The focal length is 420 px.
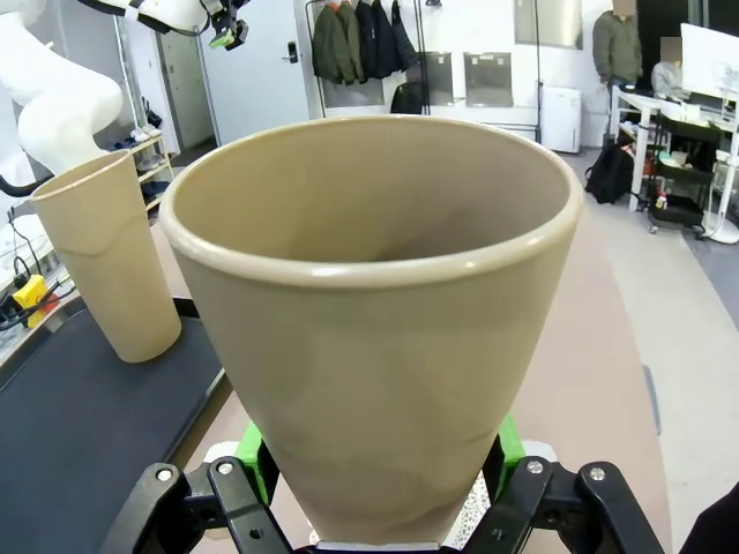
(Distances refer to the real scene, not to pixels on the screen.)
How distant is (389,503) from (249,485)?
0.115ft

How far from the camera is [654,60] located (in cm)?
274.9

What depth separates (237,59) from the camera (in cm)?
340.9

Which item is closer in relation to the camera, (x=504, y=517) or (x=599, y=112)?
(x=504, y=517)

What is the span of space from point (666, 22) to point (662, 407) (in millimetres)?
3611

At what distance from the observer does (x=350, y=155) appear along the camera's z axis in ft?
0.36

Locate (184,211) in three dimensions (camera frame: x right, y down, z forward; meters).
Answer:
(-0.038, -0.016, 0.077)

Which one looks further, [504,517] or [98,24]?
[98,24]

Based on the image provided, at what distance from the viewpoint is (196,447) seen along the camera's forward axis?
0.775 ft

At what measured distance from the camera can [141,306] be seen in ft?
0.94

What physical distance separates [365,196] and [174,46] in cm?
535.3

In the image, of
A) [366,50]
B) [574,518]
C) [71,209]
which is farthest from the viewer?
[366,50]

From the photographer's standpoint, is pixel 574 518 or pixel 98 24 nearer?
pixel 574 518

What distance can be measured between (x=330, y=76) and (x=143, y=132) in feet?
5.49

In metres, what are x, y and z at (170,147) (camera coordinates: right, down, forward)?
(-2.369, -1.717, 4.325)

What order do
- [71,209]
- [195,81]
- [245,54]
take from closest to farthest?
[71,209] → [245,54] → [195,81]

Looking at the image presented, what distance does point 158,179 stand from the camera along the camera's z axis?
3015 millimetres

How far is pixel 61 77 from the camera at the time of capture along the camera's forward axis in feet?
1.57

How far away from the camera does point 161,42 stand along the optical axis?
373.4cm

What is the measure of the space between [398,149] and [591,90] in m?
3.96

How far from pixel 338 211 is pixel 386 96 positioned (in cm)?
392.8

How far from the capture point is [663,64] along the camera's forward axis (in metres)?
2.20

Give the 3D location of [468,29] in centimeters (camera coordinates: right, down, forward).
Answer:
(84.1, -230.7, 309.0)
